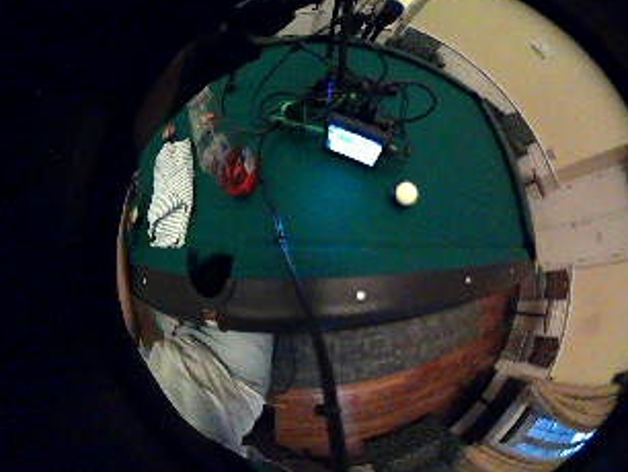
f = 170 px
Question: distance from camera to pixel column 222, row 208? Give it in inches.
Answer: 13.8 inches

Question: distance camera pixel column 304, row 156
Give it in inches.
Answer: 14.2 inches

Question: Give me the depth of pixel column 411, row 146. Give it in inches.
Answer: 13.7 inches

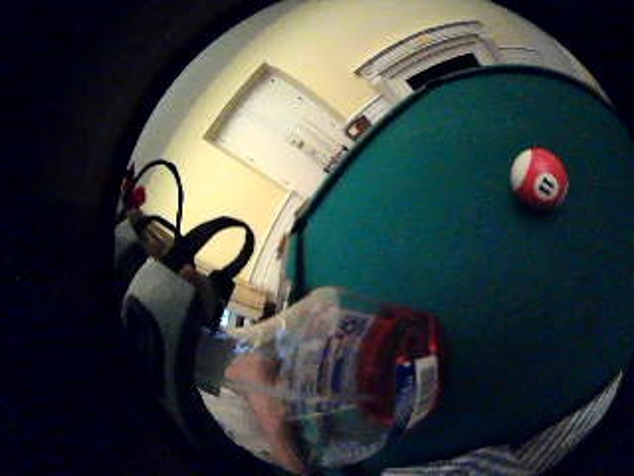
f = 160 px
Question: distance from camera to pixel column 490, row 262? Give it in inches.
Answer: 4.9 inches

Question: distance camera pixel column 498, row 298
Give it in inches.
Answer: 4.1 inches

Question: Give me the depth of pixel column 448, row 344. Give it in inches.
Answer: 4.6 inches

